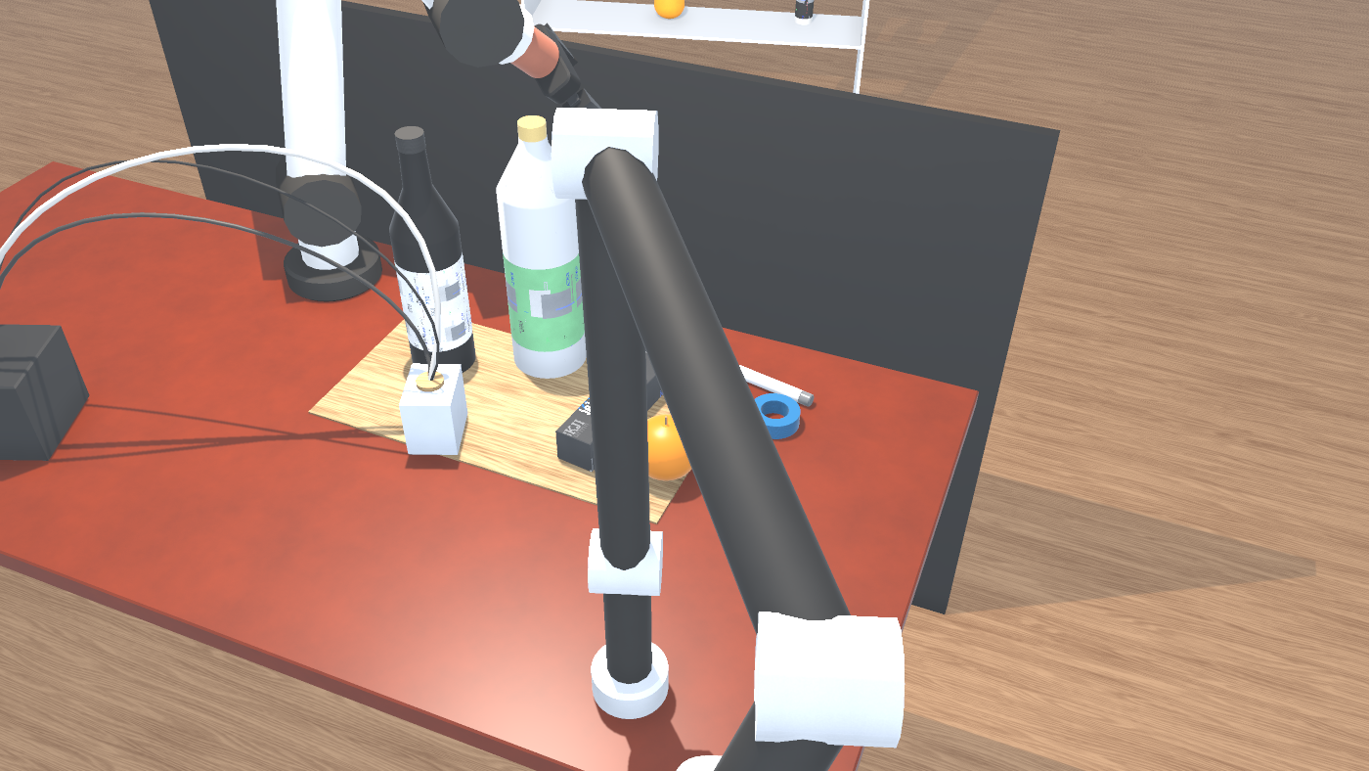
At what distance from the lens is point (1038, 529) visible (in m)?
2.194

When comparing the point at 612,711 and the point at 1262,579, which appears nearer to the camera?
the point at 612,711

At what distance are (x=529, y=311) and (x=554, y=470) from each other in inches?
7.46

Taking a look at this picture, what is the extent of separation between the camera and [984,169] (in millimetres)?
1509

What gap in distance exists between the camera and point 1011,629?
201.0 cm

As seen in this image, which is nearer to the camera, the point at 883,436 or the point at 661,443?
the point at 661,443

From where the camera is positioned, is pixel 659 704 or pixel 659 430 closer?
pixel 659 704

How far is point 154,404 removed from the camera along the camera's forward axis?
4.395 ft

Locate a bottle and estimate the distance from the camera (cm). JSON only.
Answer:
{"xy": [540, 260], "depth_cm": 127.4}

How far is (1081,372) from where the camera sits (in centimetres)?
256.3

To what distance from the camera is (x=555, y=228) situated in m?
1.254

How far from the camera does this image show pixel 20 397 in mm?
1204

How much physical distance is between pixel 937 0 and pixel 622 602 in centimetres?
377.3

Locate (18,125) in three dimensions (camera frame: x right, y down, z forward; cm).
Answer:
(-195.6, -76.2, 340.4)

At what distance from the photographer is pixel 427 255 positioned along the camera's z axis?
1.197m

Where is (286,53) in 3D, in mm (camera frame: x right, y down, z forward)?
(-455, -379, 1325)

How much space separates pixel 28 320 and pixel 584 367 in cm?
71.2

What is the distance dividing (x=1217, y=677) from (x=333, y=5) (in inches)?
66.93
